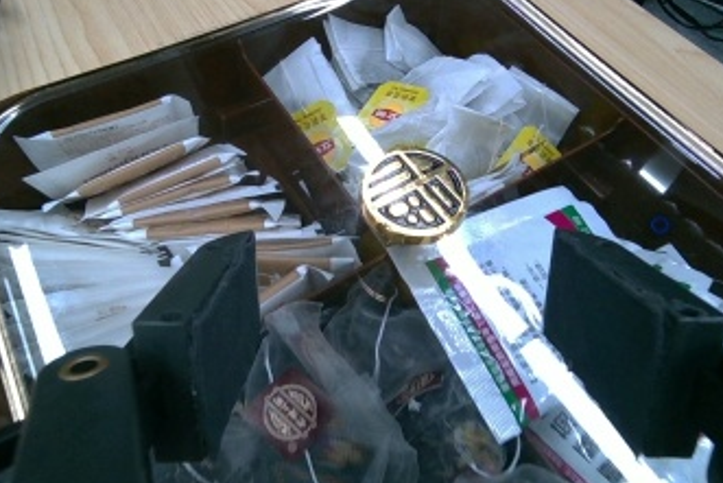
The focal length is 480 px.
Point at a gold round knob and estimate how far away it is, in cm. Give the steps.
Position in the image: (413, 195)
Endpoints: (361, 197), (468, 197)
Apparent size = 468 − 361 = 107 px
True size ≈ 3.6 cm
Distance = focal length × true size ÷ apparent size = 480 × 3.6 ÷ 107 = 16.1 cm
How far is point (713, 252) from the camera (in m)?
0.20
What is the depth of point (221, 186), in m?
0.20
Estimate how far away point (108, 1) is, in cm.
30.9
